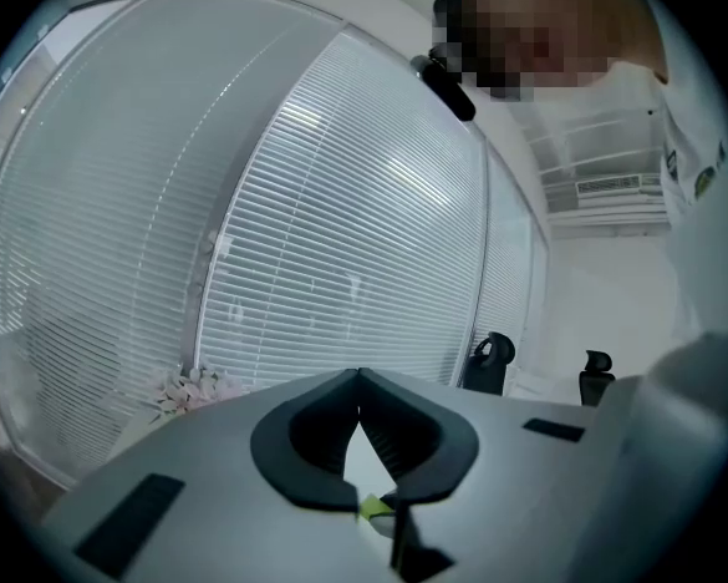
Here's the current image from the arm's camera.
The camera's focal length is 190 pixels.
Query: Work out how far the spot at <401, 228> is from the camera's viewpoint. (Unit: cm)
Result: 62.5 centimetres
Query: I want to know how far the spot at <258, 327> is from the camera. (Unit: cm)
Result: 41.9 centimetres
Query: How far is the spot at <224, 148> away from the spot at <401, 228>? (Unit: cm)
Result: 57.7 centimetres
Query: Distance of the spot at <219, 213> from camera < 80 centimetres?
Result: yes
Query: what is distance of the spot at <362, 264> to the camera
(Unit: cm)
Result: 55.8 centimetres
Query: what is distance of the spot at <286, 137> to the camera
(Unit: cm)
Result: 39.9 centimetres
